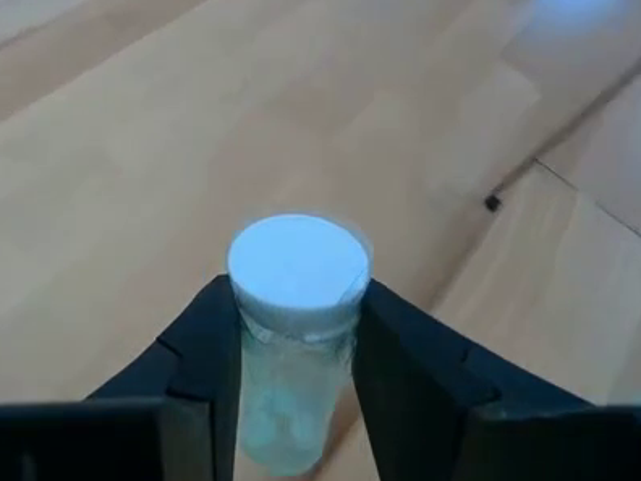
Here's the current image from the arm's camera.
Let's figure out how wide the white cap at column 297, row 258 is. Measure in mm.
25
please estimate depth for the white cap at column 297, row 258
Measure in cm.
9.8
